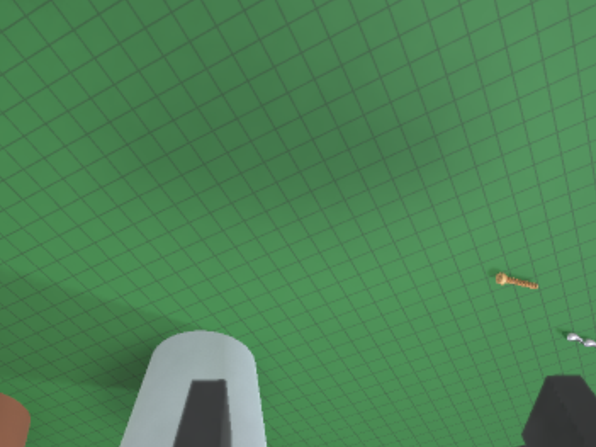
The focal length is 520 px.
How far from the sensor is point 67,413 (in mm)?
315

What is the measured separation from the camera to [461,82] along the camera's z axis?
0.664 feet

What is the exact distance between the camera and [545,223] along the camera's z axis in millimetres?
247

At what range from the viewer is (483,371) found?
31.2 centimetres

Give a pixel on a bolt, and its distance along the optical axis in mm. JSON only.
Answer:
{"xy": [503, 279], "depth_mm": 259}

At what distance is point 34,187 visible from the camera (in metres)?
0.218

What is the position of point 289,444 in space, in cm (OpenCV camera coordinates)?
(-0.6, 15.2, 34.9)

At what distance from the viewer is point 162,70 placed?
19.2 cm

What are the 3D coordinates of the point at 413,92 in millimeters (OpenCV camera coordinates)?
(44, -50, 204)

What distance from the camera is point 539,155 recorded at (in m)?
0.224

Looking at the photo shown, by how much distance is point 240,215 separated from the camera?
23.3 cm
